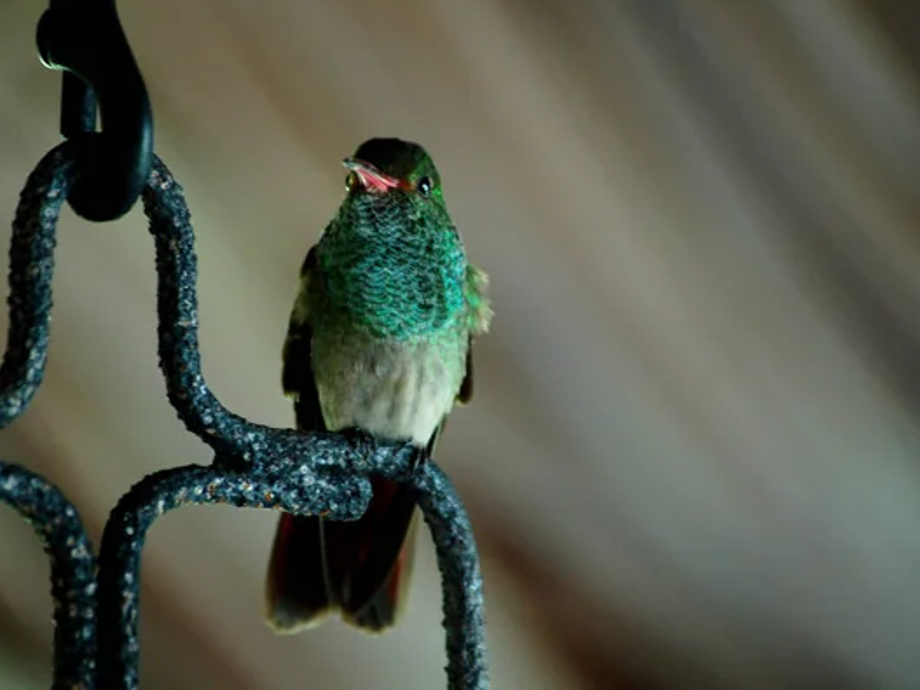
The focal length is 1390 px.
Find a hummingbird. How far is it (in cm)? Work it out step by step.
Position in the image: (374, 376)
Edges: (322, 621), (412, 142)
Size in pixels = sqrt((412 - 322)**2 + (621 - 142)**2) = 487 px
Actual size ~ 8.2 cm
Distance from the camera = focal length * actual size / size in pixels = 1390 * 8.2 / 487 = 23.4 cm
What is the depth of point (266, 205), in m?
0.269
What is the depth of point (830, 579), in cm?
29.0
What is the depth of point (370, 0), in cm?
26.6
